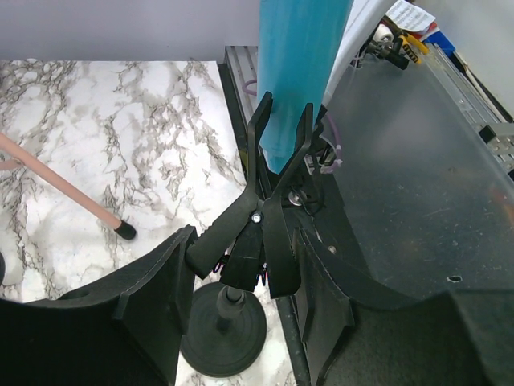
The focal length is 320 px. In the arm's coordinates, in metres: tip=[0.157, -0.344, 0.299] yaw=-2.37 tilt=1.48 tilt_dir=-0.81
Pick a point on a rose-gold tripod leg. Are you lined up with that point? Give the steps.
Rose-gold tripod leg: pixel (122, 228)
Going straight down, the gripper lands at: (245, 236)
Offset right in the picture ≈ -0.140 m
Offset up in the picture ≈ 0.130 m
Picture right, in the arm's axes = (cos(yaw), sin(yaw)) = (cos(-2.37), sin(-2.37)) = (-0.717, -0.697)
Picture up, in the arm's axes = (-sin(yaw), cos(yaw)) = (0.697, -0.717)
Move = offset right * picture right + offset up * picture up = -0.140 * (-0.717, -0.697) + 0.130 * (0.697, -0.717) = (0.191, 0.004) m
Target = tip + move = (0.157, -0.344) + (0.191, 0.004) = (0.348, -0.340) m
Length of the move = sqrt(0.191^2 + 0.004^2) = 0.191 m
Lined up (within 0.02 m)? 0.191 >= 0.02, so no
